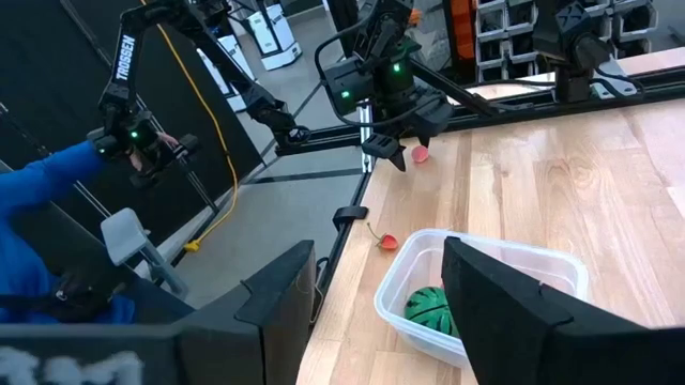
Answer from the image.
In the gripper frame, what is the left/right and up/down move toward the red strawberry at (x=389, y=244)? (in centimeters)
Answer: right by 5.4 and down by 18.8
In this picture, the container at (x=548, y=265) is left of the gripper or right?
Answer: right
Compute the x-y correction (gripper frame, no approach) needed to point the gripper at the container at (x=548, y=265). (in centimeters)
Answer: right by 18.0 and down by 12.0
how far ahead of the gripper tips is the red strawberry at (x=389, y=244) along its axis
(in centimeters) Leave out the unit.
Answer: 34.7
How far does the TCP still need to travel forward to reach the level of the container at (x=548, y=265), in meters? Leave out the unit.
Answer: 0.181
